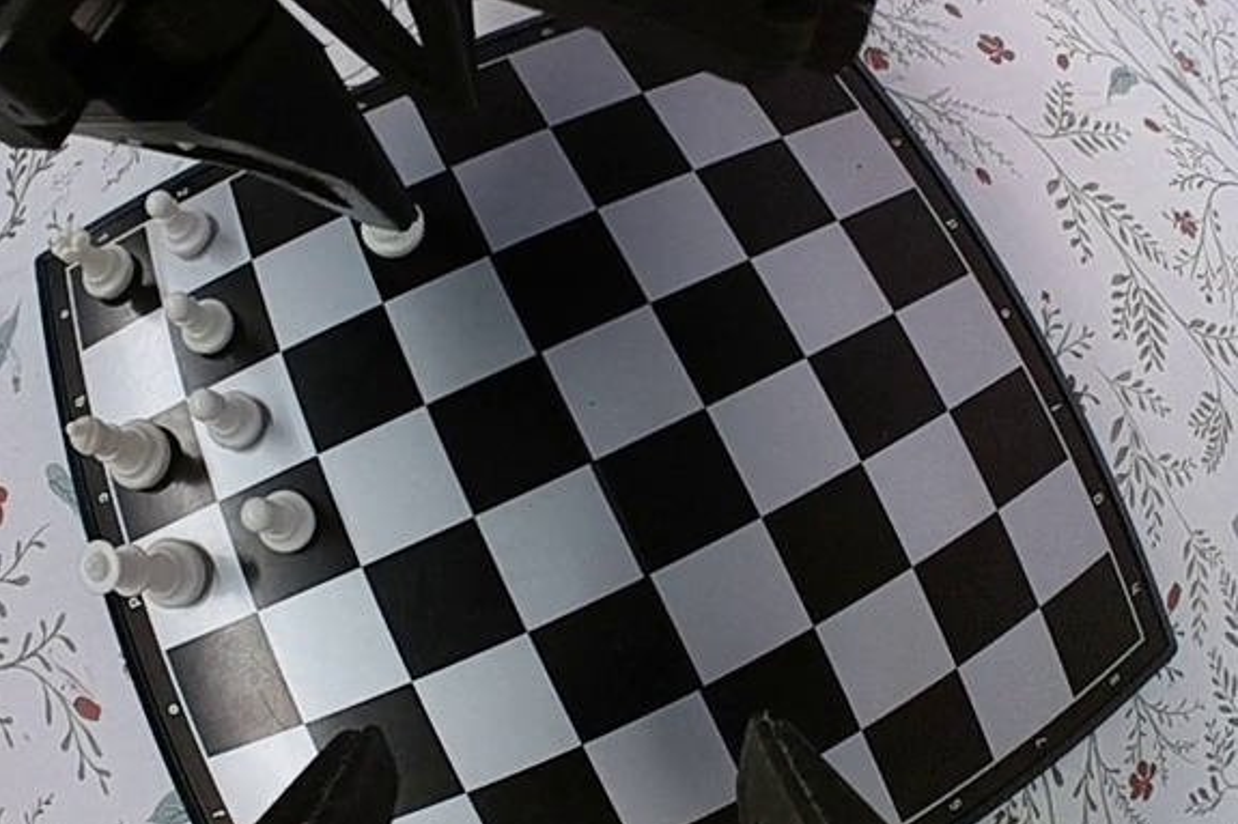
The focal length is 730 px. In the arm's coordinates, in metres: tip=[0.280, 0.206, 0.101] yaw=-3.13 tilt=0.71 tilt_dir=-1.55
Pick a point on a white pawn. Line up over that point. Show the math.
White pawn: pixel (278, 519)
Where the gripper would land: (565, 688)
Offset right in the picture ≈ -0.070 m
Offset up in the picture ≈ 0.041 m
Picture right, in the arm's axes = (cos(yaw), sin(yaw)) = (cos(-3.13), sin(-3.13)) = (-1.000, -0.012)
Picture up, in the arm's axes = (-sin(yaw), cos(yaw)) = (0.012, -1.000)
Move = offset right * picture right + offset up * picture up = -0.070 * (-1.000, -0.012) + 0.041 * (0.012, -1.000) = (0.070, -0.040) m
New position = tip + move = (0.280, 0.206) + (0.070, -0.040) = (0.350, 0.166) m
Distance to move = sqrt(0.070^2 + (-0.040)^2) = 0.081 m
Lined up already (within 0.02 m)? 0.081 >= 0.02, so no
